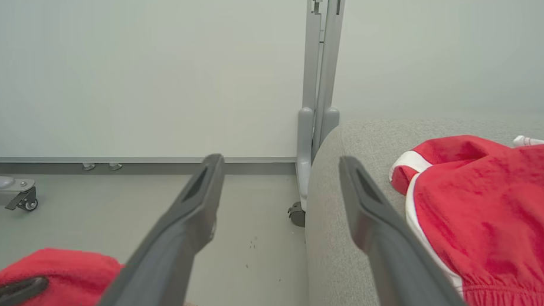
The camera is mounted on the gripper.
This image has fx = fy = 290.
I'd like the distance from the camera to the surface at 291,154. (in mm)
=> It's about 836 mm away.
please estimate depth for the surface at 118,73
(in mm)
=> Looks like 700 mm.
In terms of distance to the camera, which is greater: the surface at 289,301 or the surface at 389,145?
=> It's the surface at 289,301.
